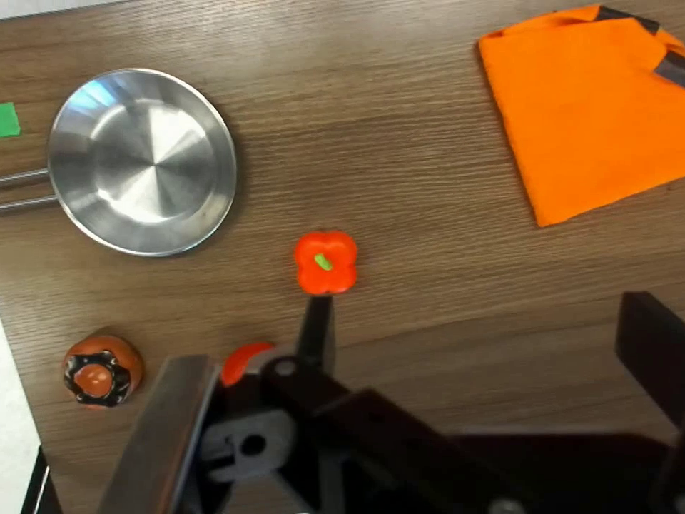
* **the pan seen at (143, 163) depth from viewpoint (inches):** 16.4
* **the spot at (377, 458) vs the red pepper seen at (327, 265) closest:** spot at (377, 458)
* **dist the red pepper seen at (327, 265) to the pan seen at (143, 163) (inches):** 6.7
* **which farther the spot at (63, 218) vs the spot at (406, 476):** spot at (63, 218)
* **the spot at (565, 344) depth (inches):** 17.6
* **range the spot at (406, 476) to the spot at (377, 458) (inches):** 0.2
* **real distance the spot at (680, 254) to the spot at (63, 218) (inches):** 19.9
